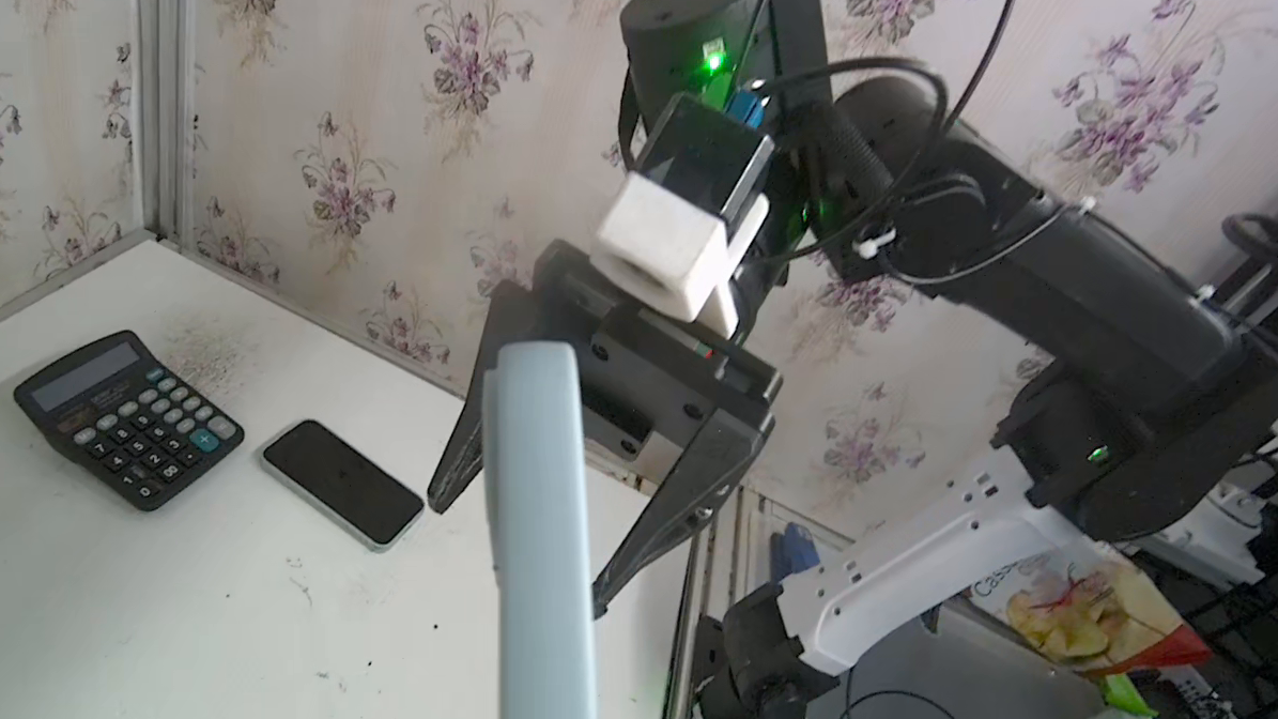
Input: Width of the black calculator @ (116, 410) greater than 31 cm? (Y/N)
Output: N
Input: camera to the phone @ (308, 459) distance pls
Output: 68.4 cm
